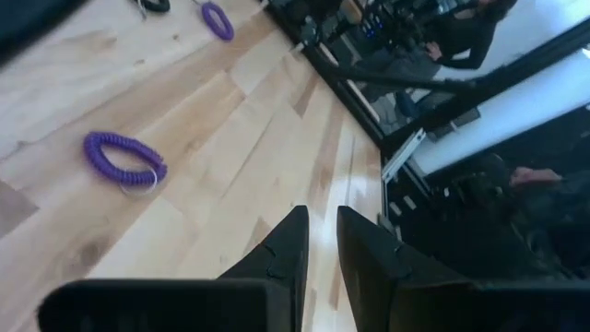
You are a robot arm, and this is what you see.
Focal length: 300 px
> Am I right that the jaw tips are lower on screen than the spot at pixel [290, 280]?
Nope.
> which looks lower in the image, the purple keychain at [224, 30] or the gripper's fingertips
The gripper's fingertips.
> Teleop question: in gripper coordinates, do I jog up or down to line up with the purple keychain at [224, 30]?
up
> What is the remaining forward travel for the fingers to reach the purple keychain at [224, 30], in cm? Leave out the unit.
37.5
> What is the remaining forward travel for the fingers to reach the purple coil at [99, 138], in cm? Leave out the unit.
11.2
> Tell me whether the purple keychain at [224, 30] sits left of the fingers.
Yep.
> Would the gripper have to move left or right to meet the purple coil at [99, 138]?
left
